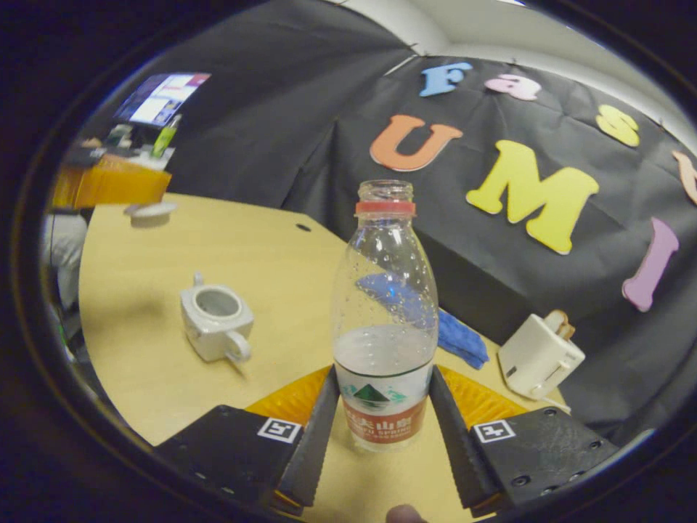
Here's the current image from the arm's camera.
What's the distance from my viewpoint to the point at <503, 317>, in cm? 54
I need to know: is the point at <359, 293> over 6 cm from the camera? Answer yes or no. Yes
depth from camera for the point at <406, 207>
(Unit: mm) 111
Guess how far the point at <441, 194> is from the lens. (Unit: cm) 69
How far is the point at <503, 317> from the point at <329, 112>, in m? 1.30
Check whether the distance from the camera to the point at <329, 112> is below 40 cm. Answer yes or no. No
